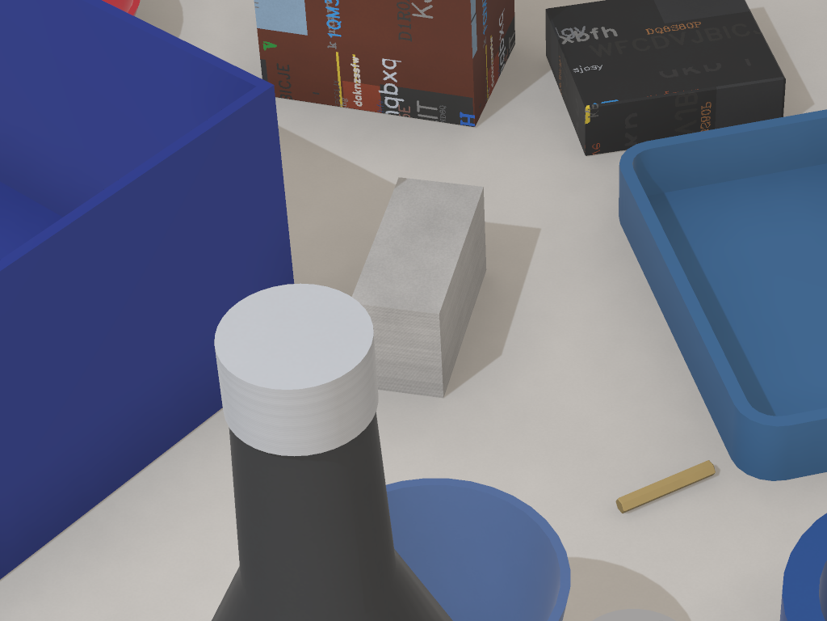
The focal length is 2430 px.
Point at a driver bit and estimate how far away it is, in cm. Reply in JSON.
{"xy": [665, 487], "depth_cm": 83.7}
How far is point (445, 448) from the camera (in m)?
0.863
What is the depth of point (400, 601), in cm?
49.6
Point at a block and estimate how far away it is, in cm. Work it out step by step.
Position in the image: (423, 282)
Opposite edges: (383, 390), (452, 183)
Apparent span = sqrt((452 - 383)**2 + (390 - 183)**2) = 218 px
Physical span ~ 8.4 cm
Depth = focal length * physical span / apparent span = 2430 * 8.4 / 218 = 93.6 cm
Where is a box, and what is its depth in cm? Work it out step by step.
Position in the image: (660, 69)
Opposite edges: (557, 83), (771, 51)
Apparent span = sqrt((771 - 557)**2 + (83 - 51)**2) = 216 px
Physical span ~ 8.9 cm
Depth = focal length * physical span / apparent span = 2430 * 8.9 / 216 = 100.1 cm
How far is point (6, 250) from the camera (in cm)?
95.4
